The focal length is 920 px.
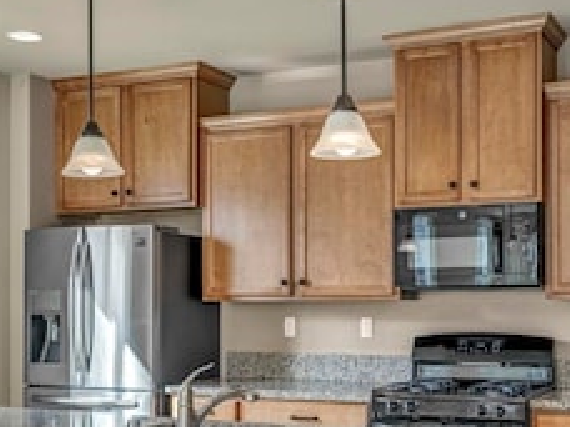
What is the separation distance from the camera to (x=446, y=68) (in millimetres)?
4412

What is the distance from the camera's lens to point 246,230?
492cm

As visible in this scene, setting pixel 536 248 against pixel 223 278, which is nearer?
pixel 536 248

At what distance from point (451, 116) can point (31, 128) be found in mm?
2453

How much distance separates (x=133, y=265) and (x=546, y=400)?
85.0 inches

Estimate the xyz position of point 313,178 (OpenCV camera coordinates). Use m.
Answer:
(0.15, -0.17, 4.76)

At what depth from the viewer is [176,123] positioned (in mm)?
5163

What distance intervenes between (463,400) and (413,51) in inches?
66.2

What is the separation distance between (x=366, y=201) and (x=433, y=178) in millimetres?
401

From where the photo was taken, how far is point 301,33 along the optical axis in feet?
15.0

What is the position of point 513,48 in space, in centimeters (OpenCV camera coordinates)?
(106, -75, 428)

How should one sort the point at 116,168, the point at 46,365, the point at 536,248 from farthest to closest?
the point at 46,365 → the point at 536,248 → the point at 116,168

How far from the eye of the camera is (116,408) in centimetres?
467

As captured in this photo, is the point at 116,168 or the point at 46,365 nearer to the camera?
the point at 116,168

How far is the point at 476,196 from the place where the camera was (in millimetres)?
4299

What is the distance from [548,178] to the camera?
13.8 feet

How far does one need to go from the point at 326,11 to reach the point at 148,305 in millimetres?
1694

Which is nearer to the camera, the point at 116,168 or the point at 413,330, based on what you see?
the point at 116,168

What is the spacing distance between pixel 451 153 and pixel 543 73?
0.55m

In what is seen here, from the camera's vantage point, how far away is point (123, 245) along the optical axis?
15.8 feet

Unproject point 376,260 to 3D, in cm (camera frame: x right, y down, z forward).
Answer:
(46, 24, 459)

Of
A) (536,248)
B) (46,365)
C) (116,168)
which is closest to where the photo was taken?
(116,168)

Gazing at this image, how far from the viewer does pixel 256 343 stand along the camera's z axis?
518 cm
